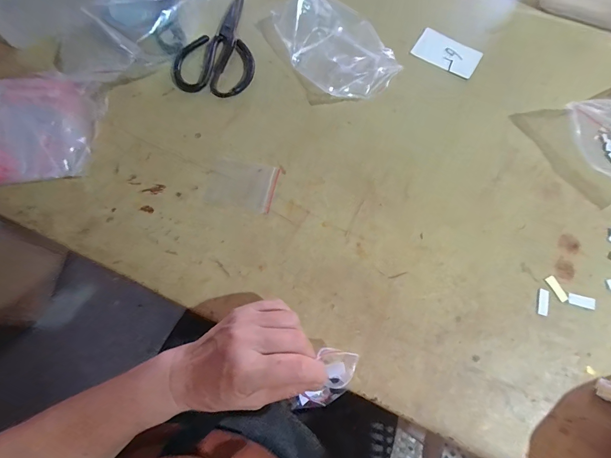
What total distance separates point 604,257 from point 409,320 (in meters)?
0.244

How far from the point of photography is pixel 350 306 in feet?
1.163

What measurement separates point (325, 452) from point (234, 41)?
0.586 metres

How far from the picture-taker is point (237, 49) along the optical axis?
0.460m

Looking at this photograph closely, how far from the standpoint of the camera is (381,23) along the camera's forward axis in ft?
1.549

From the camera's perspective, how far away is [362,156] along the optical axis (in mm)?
416

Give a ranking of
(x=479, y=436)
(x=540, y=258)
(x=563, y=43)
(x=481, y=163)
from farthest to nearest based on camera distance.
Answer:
(x=563, y=43) > (x=481, y=163) > (x=540, y=258) > (x=479, y=436)

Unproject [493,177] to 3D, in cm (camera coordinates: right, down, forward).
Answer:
(23.5, -6.4, 41.3)

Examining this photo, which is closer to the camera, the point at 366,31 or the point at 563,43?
the point at 366,31

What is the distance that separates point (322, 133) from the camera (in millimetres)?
426

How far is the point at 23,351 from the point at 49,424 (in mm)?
808

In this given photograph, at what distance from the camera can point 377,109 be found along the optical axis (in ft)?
1.431

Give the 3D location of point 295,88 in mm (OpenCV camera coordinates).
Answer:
(-13, -189, 445)

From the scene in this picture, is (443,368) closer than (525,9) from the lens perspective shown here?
Yes

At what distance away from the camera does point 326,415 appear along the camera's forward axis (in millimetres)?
484

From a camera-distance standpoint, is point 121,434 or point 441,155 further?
point 441,155

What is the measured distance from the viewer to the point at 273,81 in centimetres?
44.9

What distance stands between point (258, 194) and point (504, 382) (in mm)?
327

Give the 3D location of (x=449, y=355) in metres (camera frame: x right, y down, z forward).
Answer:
(0.148, 0.130, 0.340)

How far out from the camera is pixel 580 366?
33.9 cm

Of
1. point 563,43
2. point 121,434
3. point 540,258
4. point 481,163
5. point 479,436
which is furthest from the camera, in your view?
point 563,43

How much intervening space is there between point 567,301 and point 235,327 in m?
0.355

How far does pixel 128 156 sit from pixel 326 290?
0.279 meters
